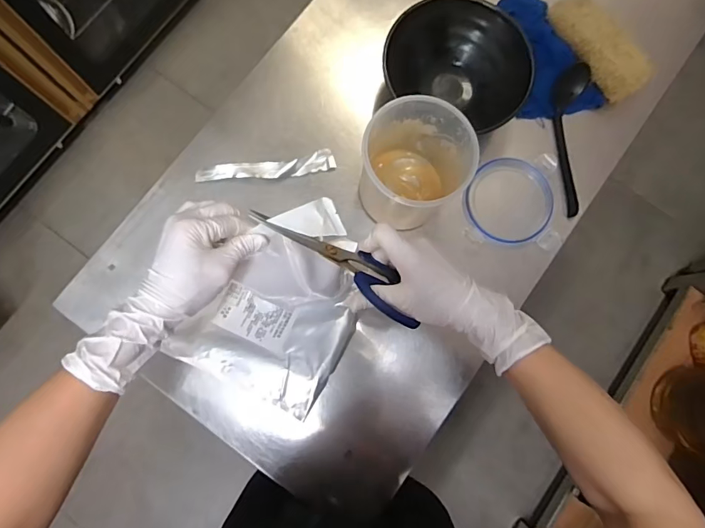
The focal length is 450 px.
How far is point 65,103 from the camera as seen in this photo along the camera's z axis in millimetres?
1308

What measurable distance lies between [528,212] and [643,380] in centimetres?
103.2

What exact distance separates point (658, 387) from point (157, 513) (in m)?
1.53

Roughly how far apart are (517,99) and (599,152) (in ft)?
0.52

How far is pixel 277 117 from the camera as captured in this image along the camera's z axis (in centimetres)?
63.6

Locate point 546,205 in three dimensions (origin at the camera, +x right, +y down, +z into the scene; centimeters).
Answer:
(27.4, -8.2, 63.6)

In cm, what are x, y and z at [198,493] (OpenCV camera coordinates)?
(-47.1, 70.1, 135.6)

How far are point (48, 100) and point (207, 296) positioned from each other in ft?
4.05

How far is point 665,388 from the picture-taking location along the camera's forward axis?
4.220 ft

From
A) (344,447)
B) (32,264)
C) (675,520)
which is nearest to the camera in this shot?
(675,520)

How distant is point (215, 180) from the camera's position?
0.61 meters

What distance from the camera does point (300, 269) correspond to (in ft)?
1.52

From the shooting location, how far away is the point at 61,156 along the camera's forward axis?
1452 mm

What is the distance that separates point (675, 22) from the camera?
0.70 m

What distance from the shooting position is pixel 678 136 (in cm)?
153.5

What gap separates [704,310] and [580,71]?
1132mm

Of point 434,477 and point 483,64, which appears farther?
point 434,477

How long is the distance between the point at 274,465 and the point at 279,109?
479mm

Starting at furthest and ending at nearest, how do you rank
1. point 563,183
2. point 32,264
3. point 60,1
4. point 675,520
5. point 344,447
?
point 32,264, point 60,1, point 563,183, point 344,447, point 675,520

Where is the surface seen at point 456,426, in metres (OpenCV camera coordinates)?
(0.319, 0.504, 1.383)

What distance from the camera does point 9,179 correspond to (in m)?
1.37

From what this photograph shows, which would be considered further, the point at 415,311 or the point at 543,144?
the point at 543,144

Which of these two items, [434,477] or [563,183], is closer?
[563,183]
